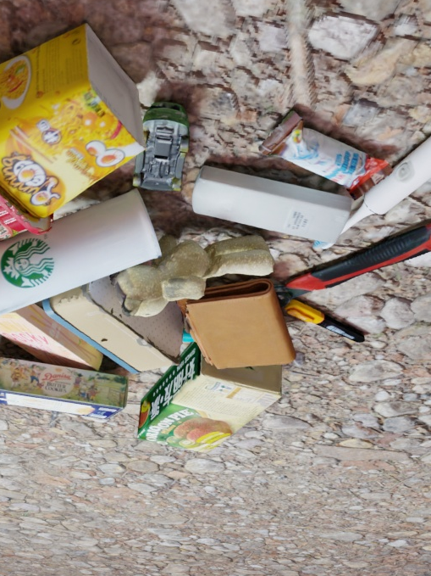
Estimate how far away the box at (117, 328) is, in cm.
81.6
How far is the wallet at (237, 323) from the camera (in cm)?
85.2
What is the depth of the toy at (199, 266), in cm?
74.1
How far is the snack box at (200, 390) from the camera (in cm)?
103.3
